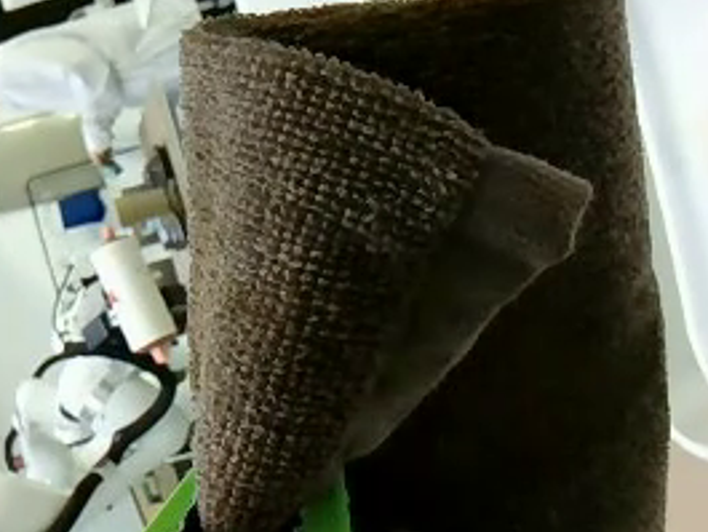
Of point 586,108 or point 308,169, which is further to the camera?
point 586,108

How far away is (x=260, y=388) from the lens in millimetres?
116

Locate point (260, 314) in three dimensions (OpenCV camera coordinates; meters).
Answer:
(-0.011, 0.006, 0.114)

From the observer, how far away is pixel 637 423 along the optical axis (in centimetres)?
14.8

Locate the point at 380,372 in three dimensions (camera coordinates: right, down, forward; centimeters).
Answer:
(0.3, 1.3, 11.8)

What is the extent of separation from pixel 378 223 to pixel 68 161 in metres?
5.959

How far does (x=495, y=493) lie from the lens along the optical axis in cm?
14.3

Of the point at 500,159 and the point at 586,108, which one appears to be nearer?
the point at 500,159

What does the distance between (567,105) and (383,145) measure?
0.036m

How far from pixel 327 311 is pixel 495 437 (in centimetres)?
4.3

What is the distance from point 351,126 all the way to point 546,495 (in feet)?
0.228

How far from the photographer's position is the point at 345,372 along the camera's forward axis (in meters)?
0.115

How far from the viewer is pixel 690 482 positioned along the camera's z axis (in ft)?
1.568

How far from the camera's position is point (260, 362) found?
115 mm

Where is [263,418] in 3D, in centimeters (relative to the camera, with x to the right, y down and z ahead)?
(-1.1, 1.8, 11.7)

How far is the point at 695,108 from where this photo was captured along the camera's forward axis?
383mm

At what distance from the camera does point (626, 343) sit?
0.144 metres

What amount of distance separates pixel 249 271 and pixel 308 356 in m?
0.012

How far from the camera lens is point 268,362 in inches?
4.52

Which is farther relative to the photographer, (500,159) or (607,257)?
(607,257)
